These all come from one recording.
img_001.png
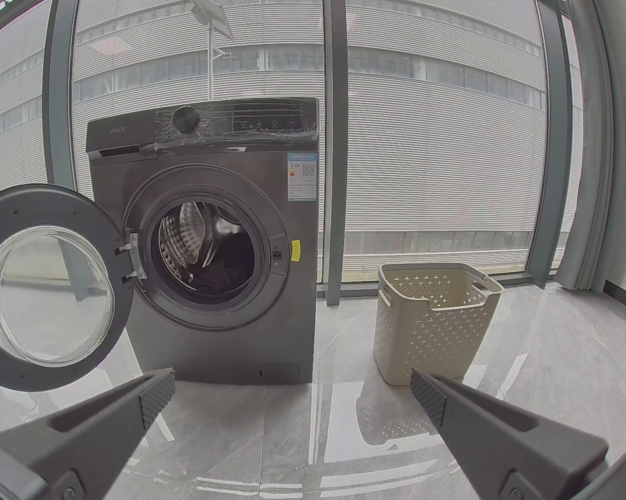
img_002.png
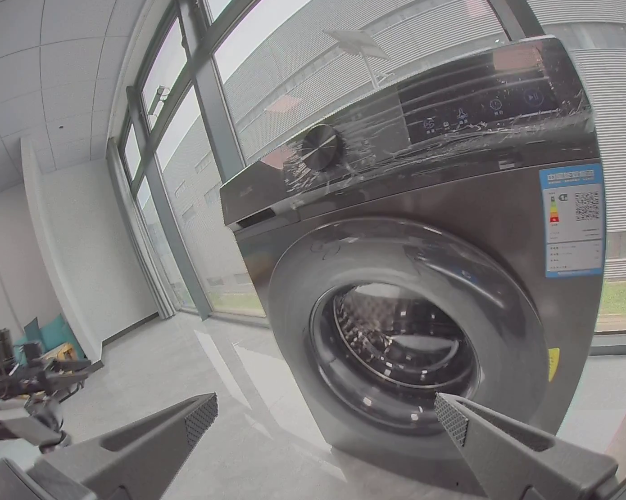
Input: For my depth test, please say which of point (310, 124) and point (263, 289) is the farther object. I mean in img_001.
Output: point (263, 289)
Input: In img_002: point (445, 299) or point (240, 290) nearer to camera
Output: point (445, 299)
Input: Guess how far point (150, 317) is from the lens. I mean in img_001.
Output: 25.1 inches
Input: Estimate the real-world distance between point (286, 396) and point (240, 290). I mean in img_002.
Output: 45.8 inches
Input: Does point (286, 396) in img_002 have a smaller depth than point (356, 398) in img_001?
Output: no
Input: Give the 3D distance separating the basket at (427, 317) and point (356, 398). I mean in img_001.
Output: 13.2 inches
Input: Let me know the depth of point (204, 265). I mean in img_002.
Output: 87.7 inches
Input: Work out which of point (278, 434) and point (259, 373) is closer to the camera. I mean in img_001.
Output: point (278, 434)
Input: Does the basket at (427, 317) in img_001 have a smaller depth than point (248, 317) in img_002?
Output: yes
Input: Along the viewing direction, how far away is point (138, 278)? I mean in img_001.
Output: 23.7 inches
